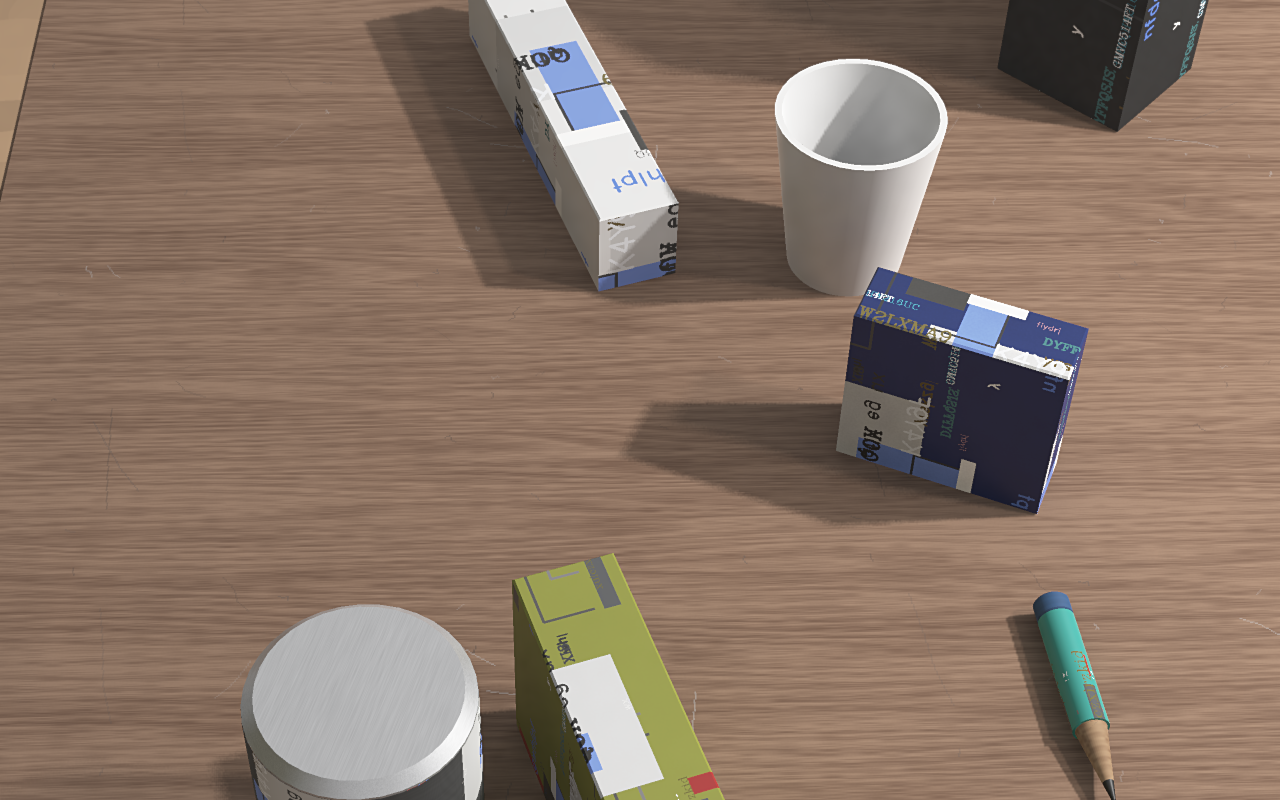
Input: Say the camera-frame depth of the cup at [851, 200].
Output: Approx. 921 mm.
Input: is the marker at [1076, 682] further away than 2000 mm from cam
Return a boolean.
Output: False
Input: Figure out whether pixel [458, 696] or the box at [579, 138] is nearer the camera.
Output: Pixel [458, 696].
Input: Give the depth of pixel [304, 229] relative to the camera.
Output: Approx. 994 mm.
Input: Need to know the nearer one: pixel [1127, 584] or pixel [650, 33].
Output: Pixel [1127, 584].
